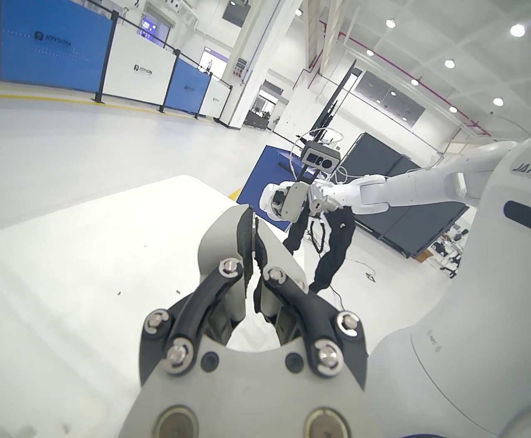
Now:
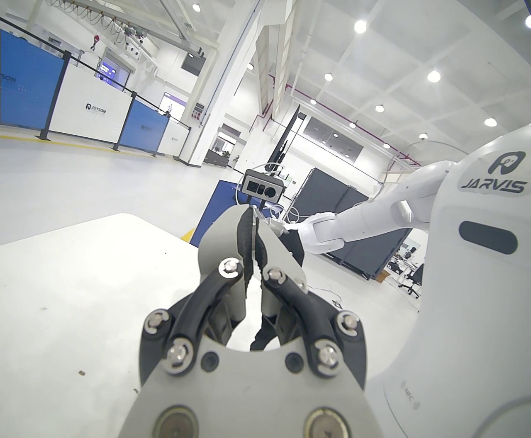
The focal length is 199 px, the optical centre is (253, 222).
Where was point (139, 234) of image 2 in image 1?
[199, 194]
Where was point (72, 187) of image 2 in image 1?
[128, 149]
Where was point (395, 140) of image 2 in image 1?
[465, 103]
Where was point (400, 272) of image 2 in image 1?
[446, 254]
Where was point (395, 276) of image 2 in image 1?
[438, 257]
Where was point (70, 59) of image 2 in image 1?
[118, 18]
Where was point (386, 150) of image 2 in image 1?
[452, 115]
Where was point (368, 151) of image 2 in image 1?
[430, 114]
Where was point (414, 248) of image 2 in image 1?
[466, 230]
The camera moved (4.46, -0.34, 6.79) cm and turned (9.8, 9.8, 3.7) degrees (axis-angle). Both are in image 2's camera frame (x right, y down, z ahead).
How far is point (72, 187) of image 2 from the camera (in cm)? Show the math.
Match in image 1: (128, 149)
Lens distortion: too large to triangulate
Depth ≈ 184.3 cm
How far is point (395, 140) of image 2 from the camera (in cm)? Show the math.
Match in image 1: (465, 103)
Lens distortion: too large to triangulate
Depth ≈ 627.4 cm
